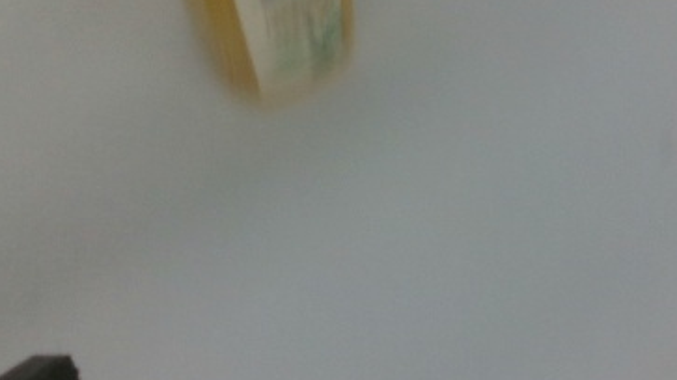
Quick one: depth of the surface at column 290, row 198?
34.2 centimeters, roughly.
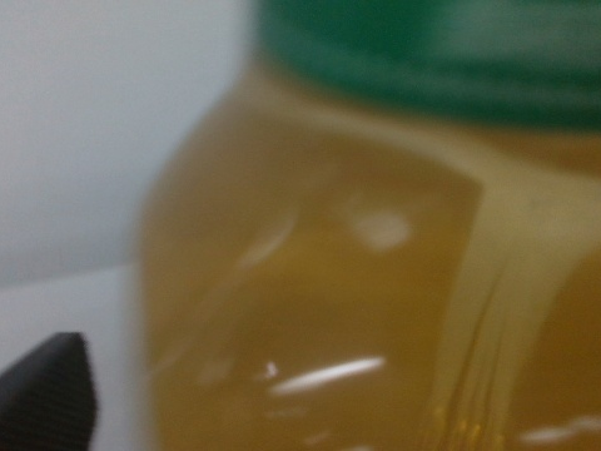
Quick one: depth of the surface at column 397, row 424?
17.4 centimeters, roughly.
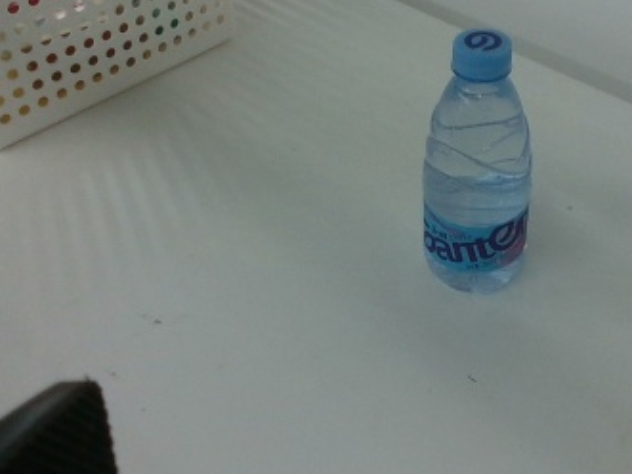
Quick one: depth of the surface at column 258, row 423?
47.7 centimeters, roughly.
